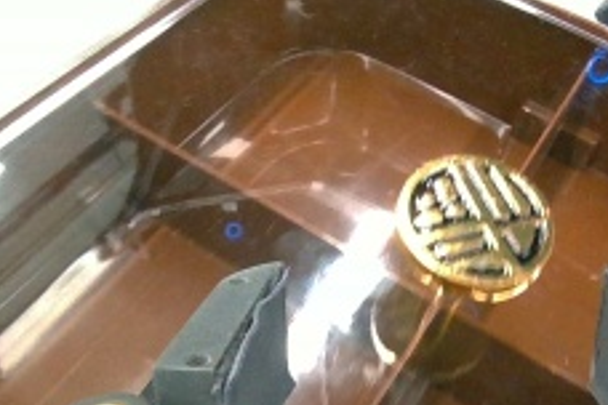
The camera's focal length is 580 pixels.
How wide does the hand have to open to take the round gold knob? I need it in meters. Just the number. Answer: 0.034
